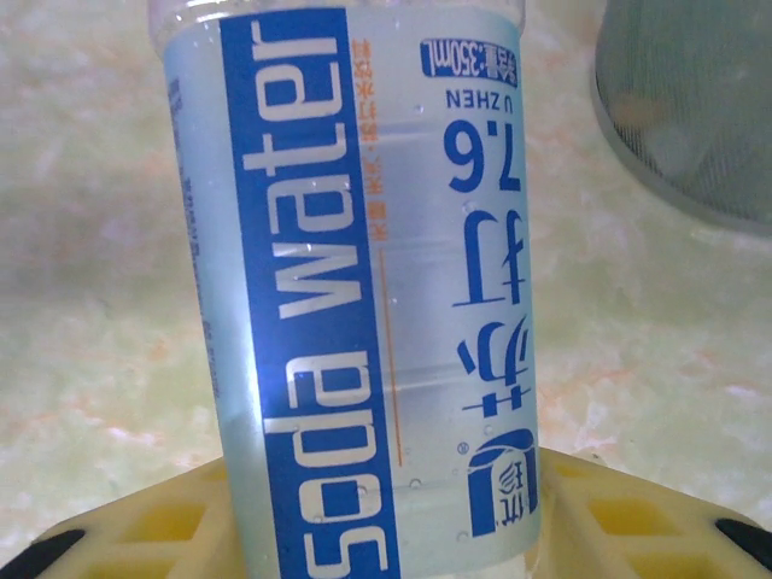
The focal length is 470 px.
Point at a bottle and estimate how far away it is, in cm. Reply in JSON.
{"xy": [350, 139], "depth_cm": 6.0}
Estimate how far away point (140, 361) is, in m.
0.315
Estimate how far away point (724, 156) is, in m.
0.219
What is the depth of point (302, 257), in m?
0.060
